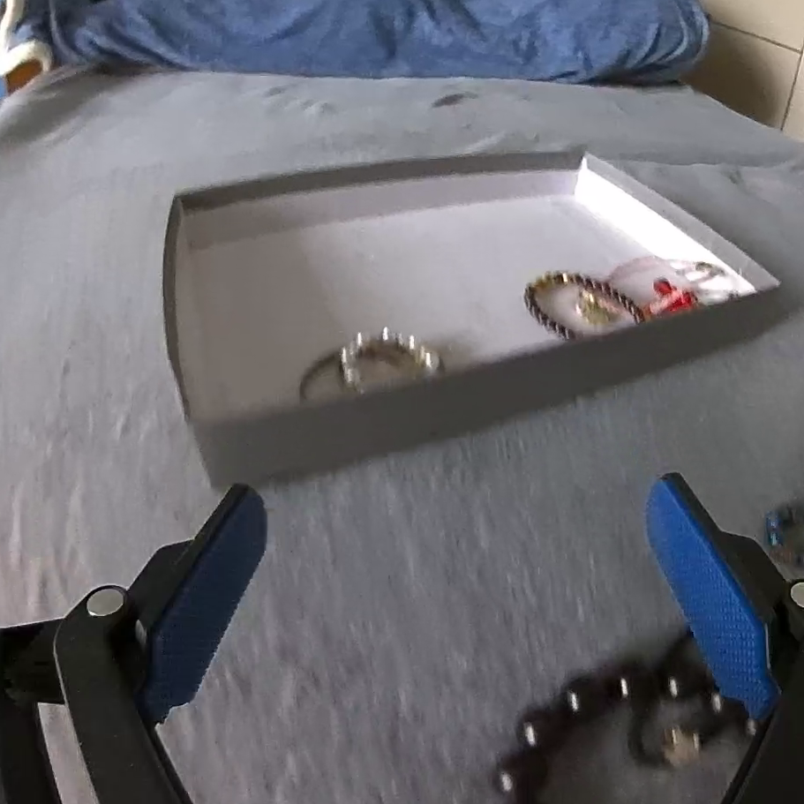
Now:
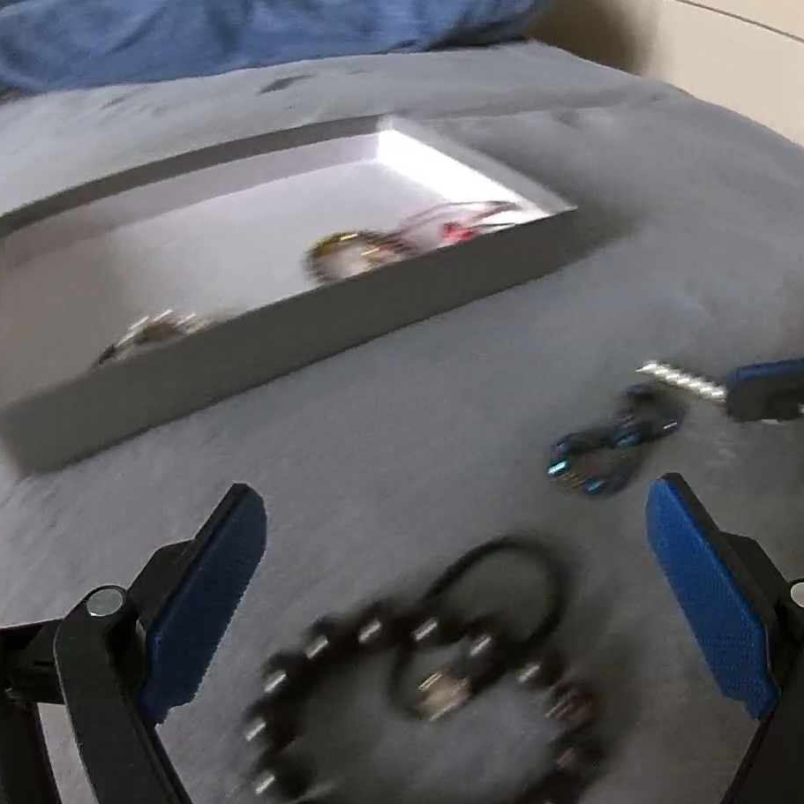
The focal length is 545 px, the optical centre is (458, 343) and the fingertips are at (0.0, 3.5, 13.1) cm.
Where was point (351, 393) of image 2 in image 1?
[584, 446]
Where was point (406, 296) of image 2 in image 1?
[636, 355]
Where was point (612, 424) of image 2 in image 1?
out of view
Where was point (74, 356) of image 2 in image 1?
[283, 361]
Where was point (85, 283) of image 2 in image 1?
[283, 281]
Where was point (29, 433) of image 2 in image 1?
[244, 446]
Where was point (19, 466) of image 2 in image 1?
[210, 476]
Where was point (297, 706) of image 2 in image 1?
[549, 757]
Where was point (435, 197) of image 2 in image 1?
[638, 247]
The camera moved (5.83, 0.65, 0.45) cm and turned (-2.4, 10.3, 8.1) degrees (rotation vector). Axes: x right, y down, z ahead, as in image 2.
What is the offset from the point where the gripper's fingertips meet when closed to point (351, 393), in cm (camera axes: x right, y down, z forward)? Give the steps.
In image 1: (584, 446)
Lens distortion: small
Without the rotation = (584, 446) rotated by (2.4, -10.3, -8.1) degrees = (495, 409)
Shift in x = 495 - 351 = 144 px
Pixels from centre = 495 - 458 = 37 px
Depth = (focal length * move right - pixels from centre * move ahead) / shift = (545 * 5.83 - 37 * 0.45) / 144 = (3177.35 - 16.65) / 144 = 3160.7 / 144 = 21.9 cm
Right of the camera = (x - centre x) * depth / focal length = (351 - 458) * 21.9 / 545 = -4.3 cm
Down from the camera = (y - centre y) * depth / focal length = (393 - 343) * 21.9 / 545 = 2.0 cm
Offset = (right, down, depth) - fingertips = (-4.3, 2.0, 21.9) - (0.0, 3.5, 13.1) = (-4.3, -1.5, 8.8) cm
Between the fingers? no
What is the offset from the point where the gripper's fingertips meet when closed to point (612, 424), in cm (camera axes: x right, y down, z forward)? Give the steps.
In image 1: out of view, so can't triangulate
Depth ~ 20.6 cm
Right of the camera ~ 6.0 cm
Down from the camera ~ 3.2 cm
Offset = (right, down, depth) - fingertips = (6.0, 3.2, 20.6) - (0.0, 3.5, 13.1) = (6.0, -0.3, 7.5) cm
Between the fingers? no
